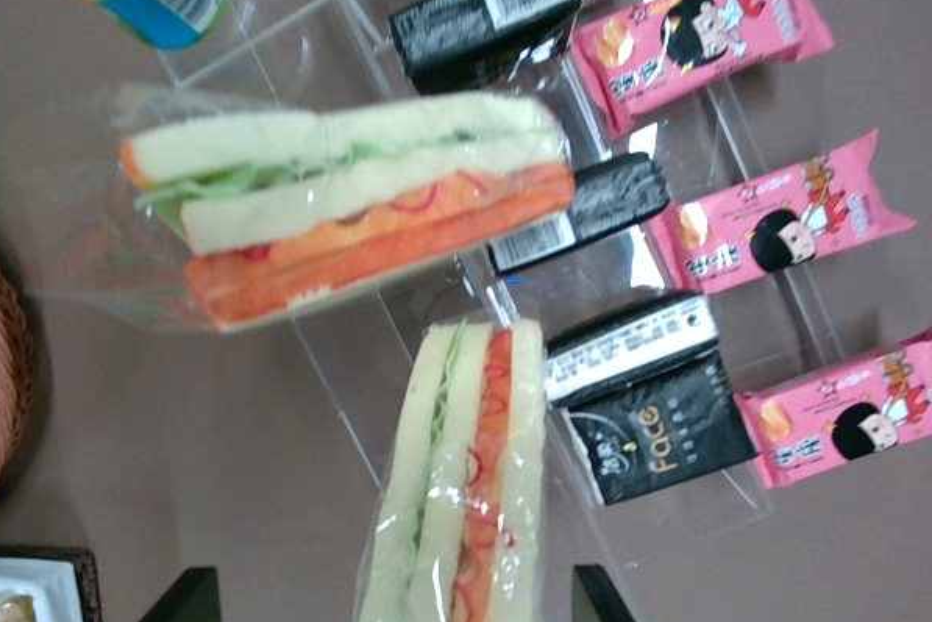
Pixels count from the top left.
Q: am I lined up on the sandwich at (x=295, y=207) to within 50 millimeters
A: no
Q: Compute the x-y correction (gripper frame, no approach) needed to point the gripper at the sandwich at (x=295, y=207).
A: 28 millimeters left, then 94 millimeters up
